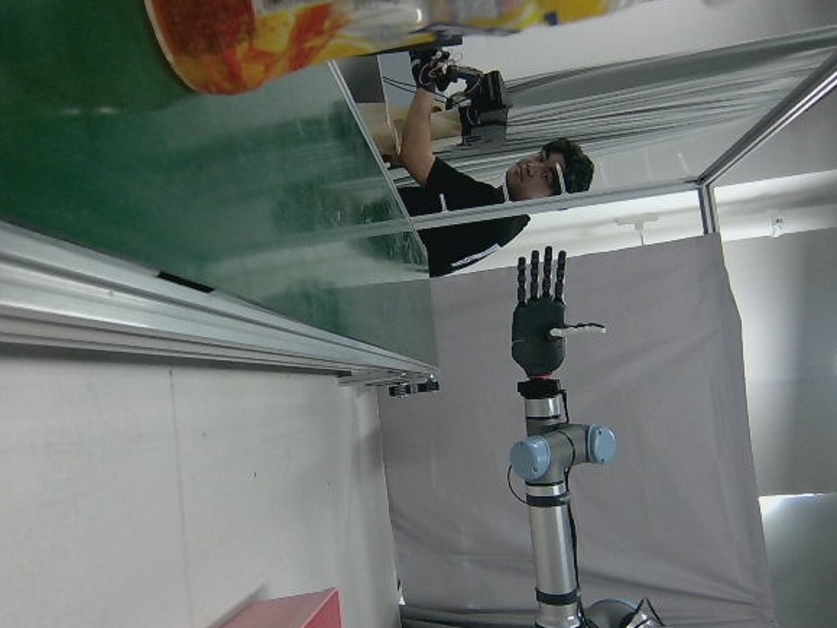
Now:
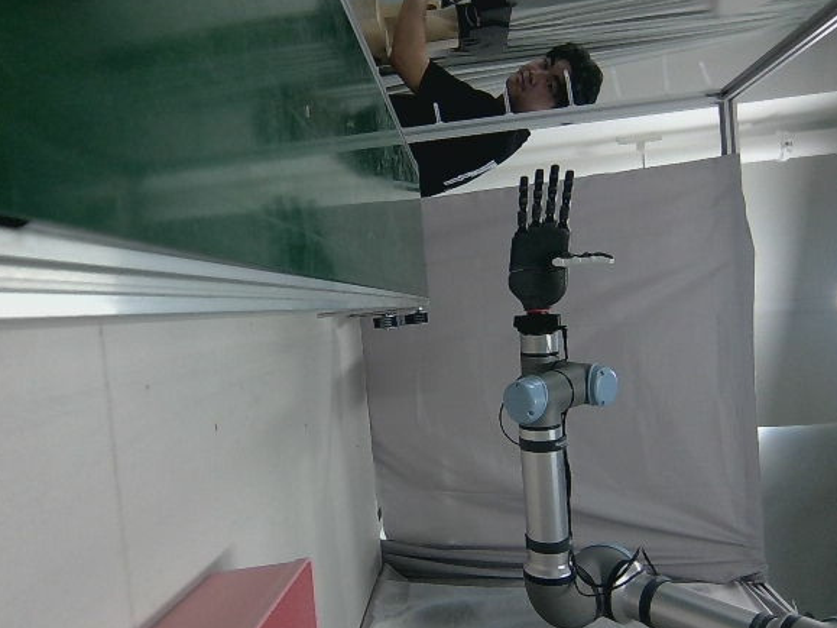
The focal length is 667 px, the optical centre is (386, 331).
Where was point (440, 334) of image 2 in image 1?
[451, 404]
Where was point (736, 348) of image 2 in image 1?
[730, 410]
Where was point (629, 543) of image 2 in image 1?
[637, 599]
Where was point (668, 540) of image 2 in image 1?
[679, 600]
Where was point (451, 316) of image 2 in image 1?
[461, 385]
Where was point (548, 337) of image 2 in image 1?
[550, 401]
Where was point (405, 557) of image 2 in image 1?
[424, 622]
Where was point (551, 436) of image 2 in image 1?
[555, 491]
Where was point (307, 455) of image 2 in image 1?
[330, 511]
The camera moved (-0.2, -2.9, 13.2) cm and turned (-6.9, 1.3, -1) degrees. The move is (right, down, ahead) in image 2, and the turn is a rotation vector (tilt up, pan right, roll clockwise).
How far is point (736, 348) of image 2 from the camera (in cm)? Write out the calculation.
Match in image 1: (730, 410)
Lens distortion: small
Corrected for the turn = (730, 410) rotated by (6.9, -1.3, 1) degrees = (708, 335)
Shift in x = 708 - 736 = -28 px
Pixels from centre = 708 - 386 = 322 px
Depth = (focal length * move right - pixels from centre * move ahead) / shift = (667 * (-0.2) - 322 * 13.2) / (-28) = (-133.4 - 4250.4) / (-28) = -4383.8 / (-28) = 156.6 cm
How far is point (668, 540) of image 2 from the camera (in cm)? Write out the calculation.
Match in image 1: (679, 600)
Lens distortion: small
Corrected for the turn = (679, 600) rotated by (6.9, -1.3, 1) degrees = (646, 513)
Shift in y = 513 - 540 = -27 px
Pixels from centre = 513 - 331 = 182 px
Depth = (focal length * move down - pixels from centre * move ahead) / shift = (667 * (-2.9) - 182 * 13.2) / (-27) = (-1934.3 - 2402.4) / (-27) = -4336.7 / (-27) = 160.6 cm
